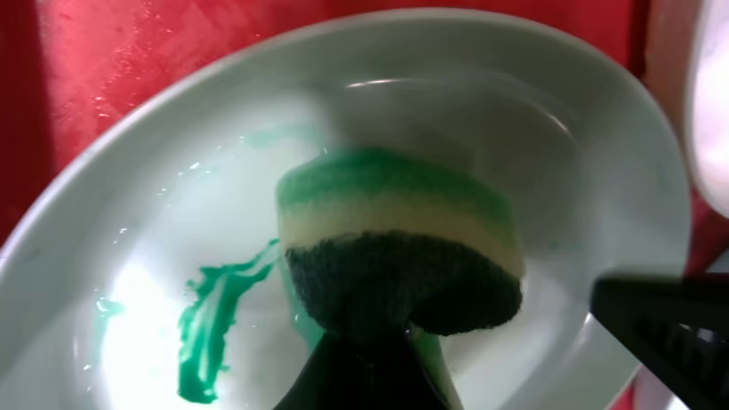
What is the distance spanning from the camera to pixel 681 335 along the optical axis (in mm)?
112

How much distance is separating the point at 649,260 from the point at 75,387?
0.555ft

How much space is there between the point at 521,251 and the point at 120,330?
0.117 meters

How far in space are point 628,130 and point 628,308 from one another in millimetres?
58

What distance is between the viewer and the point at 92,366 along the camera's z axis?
9.3 cm

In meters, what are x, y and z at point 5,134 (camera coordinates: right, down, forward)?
(-0.068, -0.013, 0.069)

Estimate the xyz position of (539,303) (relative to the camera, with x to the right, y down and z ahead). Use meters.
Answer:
(0.062, 0.035, 0.131)

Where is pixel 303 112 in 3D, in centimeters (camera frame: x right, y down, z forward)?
(-1.4, -2.1, 8.3)

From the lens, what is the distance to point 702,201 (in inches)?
5.33

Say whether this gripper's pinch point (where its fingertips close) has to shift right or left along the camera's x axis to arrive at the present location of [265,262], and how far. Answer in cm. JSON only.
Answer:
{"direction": "left", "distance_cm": 2.5}

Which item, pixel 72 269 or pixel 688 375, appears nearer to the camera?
pixel 72 269

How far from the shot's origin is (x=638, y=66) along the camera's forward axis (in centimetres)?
10.4

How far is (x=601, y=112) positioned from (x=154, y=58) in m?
0.107

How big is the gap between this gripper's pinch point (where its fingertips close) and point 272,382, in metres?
0.040

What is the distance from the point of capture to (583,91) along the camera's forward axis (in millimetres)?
94

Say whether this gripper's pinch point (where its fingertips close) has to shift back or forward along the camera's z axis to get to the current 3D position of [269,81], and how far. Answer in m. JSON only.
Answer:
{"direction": "back", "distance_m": 0.020}

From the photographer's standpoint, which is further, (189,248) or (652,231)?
(652,231)

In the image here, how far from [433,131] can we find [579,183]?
0.171ft

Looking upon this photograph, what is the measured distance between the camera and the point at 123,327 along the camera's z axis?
0.093 m

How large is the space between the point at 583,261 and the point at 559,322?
0.088 ft

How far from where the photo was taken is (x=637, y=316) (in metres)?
0.116

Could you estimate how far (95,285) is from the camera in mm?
86

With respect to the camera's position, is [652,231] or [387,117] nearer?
[387,117]

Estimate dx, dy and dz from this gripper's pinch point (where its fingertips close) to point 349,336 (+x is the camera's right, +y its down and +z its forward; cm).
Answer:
(-0.3, -0.6, -1.7)

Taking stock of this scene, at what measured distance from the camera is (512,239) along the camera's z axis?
0.116 metres
